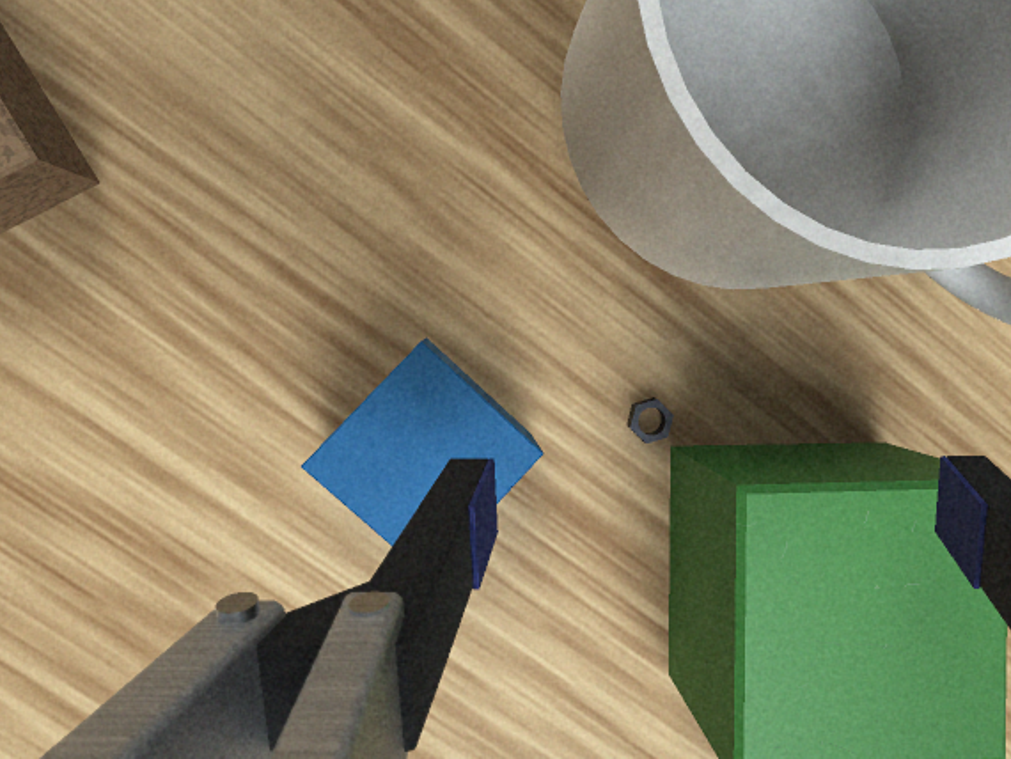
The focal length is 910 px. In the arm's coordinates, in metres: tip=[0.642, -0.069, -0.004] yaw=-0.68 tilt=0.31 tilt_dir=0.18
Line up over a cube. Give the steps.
Cube: pixel (417, 440)
Going straight down, the gripper lands at: (634, 440)
Gap right in the image: about -0.051 m
Gap up in the image: about 0.006 m
Image right, in the arm's axes = (cos(yaw), sin(yaw)) = (cos(-0.68), sin(-0.68)) = (0.778, -0.629)
Image up, in the arm's axes = (-sin(yaw), cos(yaw)) = (0.629, 0.778)
Move = gap right * image right + gap up * image up = -0.051 * (0.778, -0.629) + 0.006 * (0.629, 0.778) = (-0.036, 0.037) m
Target = tip + move = (0.642, -0.069) + (-0.036, 0.037) = (0.606, -0.032) m
Distance to move = sqrt((-0.036)^2 + 0.037^2) = 0.052 m
Lined up before moving (within 0.02 m)? 0.052 >= 0.02, so no
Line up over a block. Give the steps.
Block: pixel (827, 607)
Going straight down, the gripper lands at: (634, 440)
Gap right in the image: about 0.026 m
Gap up in the image: about -0.025 m
Image right, in the arm's axes = (cos(yaw), sin(yaw)) = (cos(-0.68), sin(-0.68)) = (0.778, -0.629)
Image up, in the arm's axes = (-sin(yaw), cos(yaw)) = (0.629, 0.778)
Move = gap right * image right + gap up * image up = 0.026 * (0.778, -0.629) + (-0.025) * (0.629, 0.778) = (0.005, -0.036) m
Target = tip + move = (0.642, -0.069) + (0.005, -0.036) = (0.647, -0.105) m
Distance to move = sqrt(0.005^2 + (-0.036)^2) = 0.036 m
Lined up before moving (within 0.02 m)? 0.036 >= 0.02, so no
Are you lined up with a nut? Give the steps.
Nut: pixel (662, 426)
Going straight down, the gripper lands at: (634, 440)
Gap right in the image: about 0.006 m
Gap up in the image: about 0.004 m
Image right, in the arm's axes = (cos(yaw), sin(yaw)) = (cos(-0.68), sin(-0.68)) = (0.778, -0.629)
Image up, in the arm's axes = (-sin(yaw), cos(yaw)) = (0.629, 0.778)
Move = gap right * image right + gap up * image up = 0.006 * (0.778, -0.629) + 0.004 * (0.629, 0.778) = (0.007, -0.001) m
Target = tip + move = (0.642, -0.069) + (0.007, -0.001) = (0.649, -0.070) m
Distance to move = sqrt(0.007^2 + (-0.001)^2) = 0.007 m
Lined up (within 0.02 m)? 0.007 < 0.02, so yes
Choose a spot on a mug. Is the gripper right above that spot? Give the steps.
Mug: pixel (880, 96)
Going straight down, the gripper lands at: (634, 440)
Gap right in the image: about 0.063 m
Gap up in the image: about 0.086 m
Image right, in the arm's axes = (cos(yaw), sin(yaw)) = (cos(-0.68), sin(-0.68)) = (0.778, -0.629)
Image up, in the arm's axes = (-sin(yaw), cos(yaw)) = (0.629, 0.778)
Move = gap right * image right + gap up * image up = 0.063 * (0.778, -0.629) + 0.086 * (0.629, 0.778) = (0.103, 0.027) m
Target = tip + move = (0.642, -0.069) + (0.103, 0.027) = (0.745, -0.042) m
Distance to move = sqrt(0.103^2 + 0.027^2) = 0.106 m
Lined up (within 0.02 m)? 0.106 >= 0.02, so no
